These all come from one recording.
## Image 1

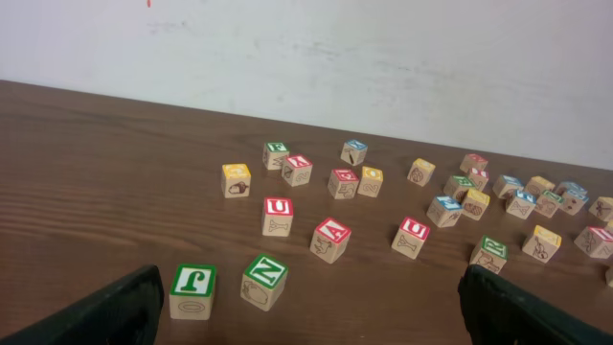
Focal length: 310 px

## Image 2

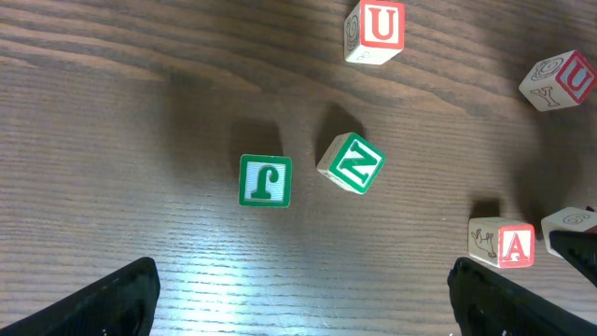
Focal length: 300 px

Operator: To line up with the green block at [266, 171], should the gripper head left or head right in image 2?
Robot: left
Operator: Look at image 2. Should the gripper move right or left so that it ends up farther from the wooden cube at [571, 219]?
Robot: left
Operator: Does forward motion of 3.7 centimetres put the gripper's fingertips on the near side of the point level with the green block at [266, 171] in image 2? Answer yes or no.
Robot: yes
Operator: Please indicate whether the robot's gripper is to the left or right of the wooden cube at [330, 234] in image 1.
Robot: left
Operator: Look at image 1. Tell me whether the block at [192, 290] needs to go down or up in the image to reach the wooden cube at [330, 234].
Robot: up
